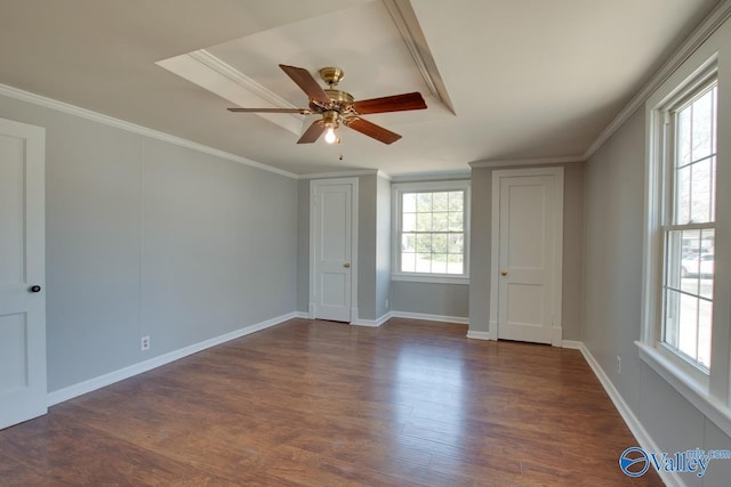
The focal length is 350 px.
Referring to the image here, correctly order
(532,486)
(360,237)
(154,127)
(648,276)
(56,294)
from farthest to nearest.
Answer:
(360,237) → (154,127) → (56,294) → (648,276) → (532,486)

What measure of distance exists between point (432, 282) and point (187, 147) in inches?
152

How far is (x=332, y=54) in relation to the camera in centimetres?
214

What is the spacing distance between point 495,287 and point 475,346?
0.79 metres

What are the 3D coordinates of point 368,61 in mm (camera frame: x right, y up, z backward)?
(18, 1175, -2223)

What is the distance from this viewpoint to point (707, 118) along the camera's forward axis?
1729mm

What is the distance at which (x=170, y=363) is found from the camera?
3.54 meters

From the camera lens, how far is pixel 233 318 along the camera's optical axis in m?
4.40

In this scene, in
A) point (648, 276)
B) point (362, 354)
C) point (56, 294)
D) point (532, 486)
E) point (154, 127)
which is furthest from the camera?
point (362, 354)

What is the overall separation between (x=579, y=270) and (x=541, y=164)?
1364 mm

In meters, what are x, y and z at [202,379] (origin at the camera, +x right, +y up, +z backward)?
(-1.49, -1.24, -3.17)

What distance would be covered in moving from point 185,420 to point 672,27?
3667 millimetres

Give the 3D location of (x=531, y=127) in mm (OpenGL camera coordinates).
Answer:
(1486, 1042, -3092)

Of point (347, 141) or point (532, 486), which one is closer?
point (532, 486)

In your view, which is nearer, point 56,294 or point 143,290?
point 56,294

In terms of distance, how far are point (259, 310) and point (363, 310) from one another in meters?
1.50

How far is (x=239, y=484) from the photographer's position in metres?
1.85

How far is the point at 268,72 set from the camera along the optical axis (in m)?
2.39

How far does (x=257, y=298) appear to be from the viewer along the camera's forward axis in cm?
480

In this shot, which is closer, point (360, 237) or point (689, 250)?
point (689, 250)

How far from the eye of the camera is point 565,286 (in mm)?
4207

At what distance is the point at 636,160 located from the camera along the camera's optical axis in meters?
2.44

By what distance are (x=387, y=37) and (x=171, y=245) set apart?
2.92 metres
